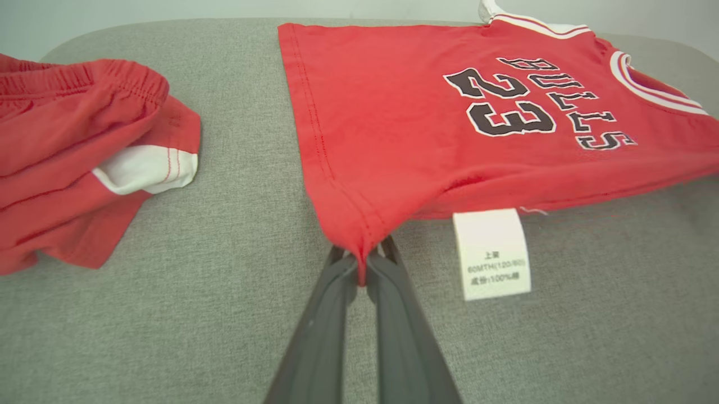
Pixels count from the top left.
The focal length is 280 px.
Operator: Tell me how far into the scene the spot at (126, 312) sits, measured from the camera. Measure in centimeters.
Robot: 13.8 cm
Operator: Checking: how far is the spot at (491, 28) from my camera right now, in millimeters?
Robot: 328 mm
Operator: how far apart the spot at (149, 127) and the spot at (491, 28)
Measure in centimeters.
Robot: 37.1 cm
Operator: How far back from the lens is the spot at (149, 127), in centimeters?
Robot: 14.8 cm
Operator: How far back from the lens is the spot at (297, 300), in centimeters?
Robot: 14.8 cm
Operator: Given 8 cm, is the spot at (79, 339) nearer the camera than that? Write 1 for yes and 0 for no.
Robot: 0
